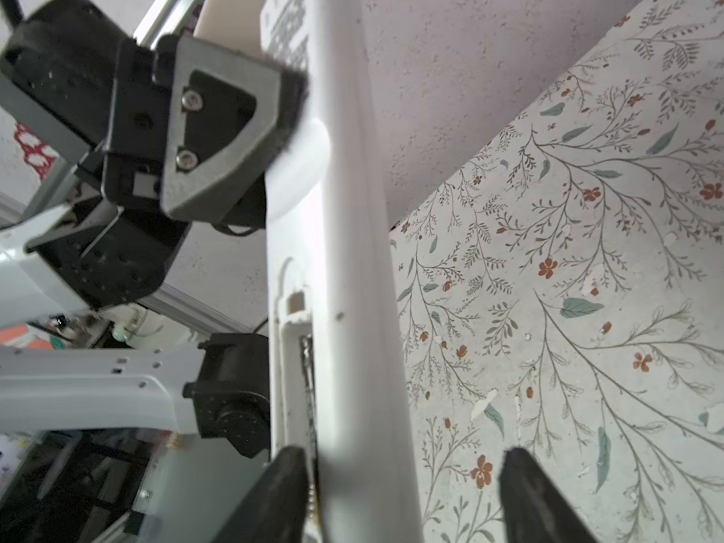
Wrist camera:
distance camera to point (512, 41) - 50 cm
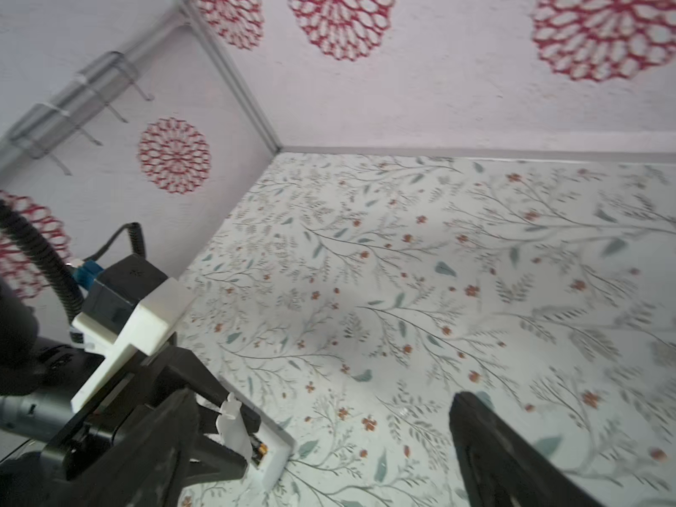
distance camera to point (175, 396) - 9 cm
